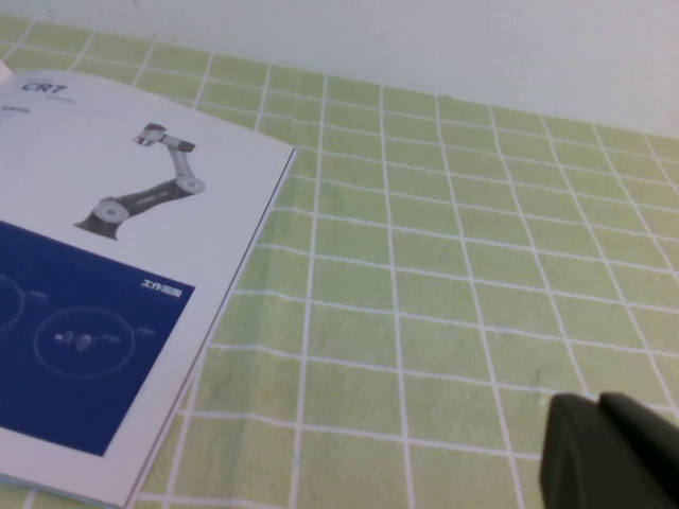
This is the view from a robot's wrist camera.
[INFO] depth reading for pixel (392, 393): 30.2 centimetres
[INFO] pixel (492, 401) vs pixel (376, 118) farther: pixel (376, 118)
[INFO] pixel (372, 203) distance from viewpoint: 42.2 centimetres
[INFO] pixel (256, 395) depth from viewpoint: 28.6 centimetres
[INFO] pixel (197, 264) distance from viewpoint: 33.8 centimetres
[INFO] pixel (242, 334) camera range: 31.2 centimetres
